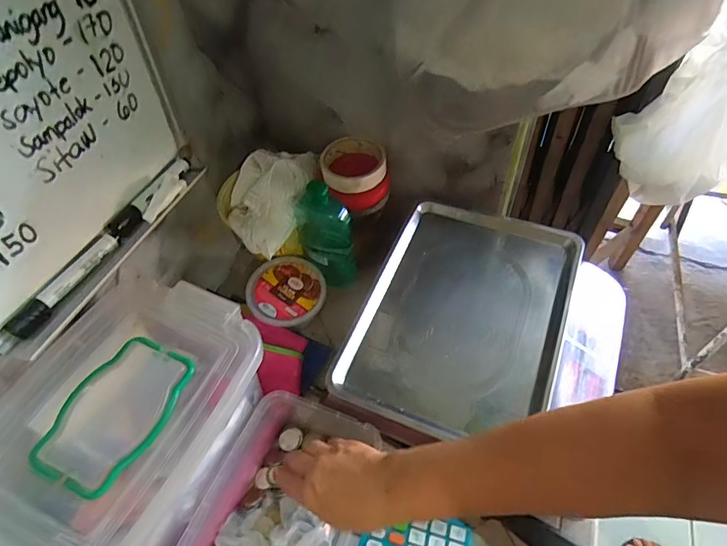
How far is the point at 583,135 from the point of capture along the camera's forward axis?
2.444ft

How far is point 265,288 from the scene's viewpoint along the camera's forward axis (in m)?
0.66

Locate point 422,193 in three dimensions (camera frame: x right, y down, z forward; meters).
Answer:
(0.095, -0.126, 0.704)

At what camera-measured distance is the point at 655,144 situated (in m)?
0.62

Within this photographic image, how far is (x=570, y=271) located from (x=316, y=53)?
0.43m

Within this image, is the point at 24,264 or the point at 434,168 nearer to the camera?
the point at 24,264

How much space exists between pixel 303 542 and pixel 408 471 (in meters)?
0.18

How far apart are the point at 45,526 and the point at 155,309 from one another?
0.22m

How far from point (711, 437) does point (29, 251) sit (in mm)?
566

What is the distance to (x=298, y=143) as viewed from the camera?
0.69 metres

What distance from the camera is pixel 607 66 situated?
1.208ft

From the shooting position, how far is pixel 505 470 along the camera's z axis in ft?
1.10

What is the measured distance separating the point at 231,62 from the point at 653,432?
2.044 ft

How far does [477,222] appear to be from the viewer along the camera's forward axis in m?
0.63

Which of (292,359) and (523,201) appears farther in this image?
(523,201)

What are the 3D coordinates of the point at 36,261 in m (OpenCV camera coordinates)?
(-0.320, -0.011, 0.432)

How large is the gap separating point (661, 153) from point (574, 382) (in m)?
0.36

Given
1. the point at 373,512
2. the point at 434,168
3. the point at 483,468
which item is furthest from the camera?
the point at 434,168

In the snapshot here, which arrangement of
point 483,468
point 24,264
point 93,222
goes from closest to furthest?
point 483,468
point 24,264
point 93,222

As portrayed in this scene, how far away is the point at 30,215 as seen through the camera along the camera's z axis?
1.354 feet

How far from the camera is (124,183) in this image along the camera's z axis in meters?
0.52

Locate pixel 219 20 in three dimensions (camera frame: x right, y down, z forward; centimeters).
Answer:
(-18.2, -32.0, 55.7)

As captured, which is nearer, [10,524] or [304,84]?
[10,524]
